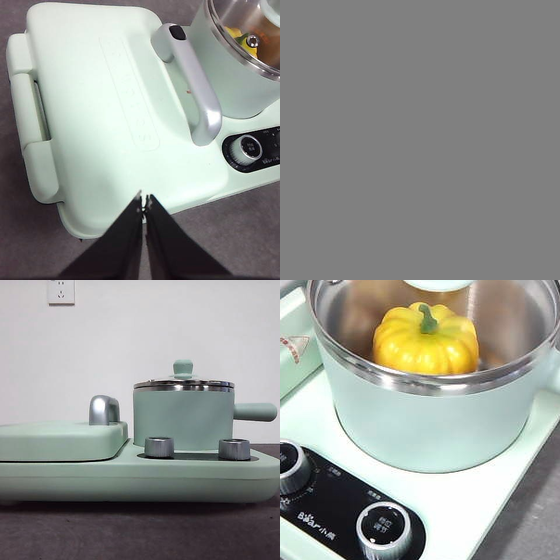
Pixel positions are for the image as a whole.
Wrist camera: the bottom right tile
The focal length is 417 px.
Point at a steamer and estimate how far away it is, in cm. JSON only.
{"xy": [439, 420], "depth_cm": 24.5}
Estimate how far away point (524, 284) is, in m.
0.279
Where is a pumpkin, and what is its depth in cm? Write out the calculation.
Location: (426, 339)
Endpoints: (374, 333), (477, 343)
Size in the image = sqrt((477 - 374)^2 + (343 - 333)^2) = 103 px
Physical size ≈ 7.5 cm
Distance from the camera = focal length * physical size / size in the image = 417 * 7.5 / 103 = 30.4 cm
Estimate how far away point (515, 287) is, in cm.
28.3
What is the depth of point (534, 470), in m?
0.366
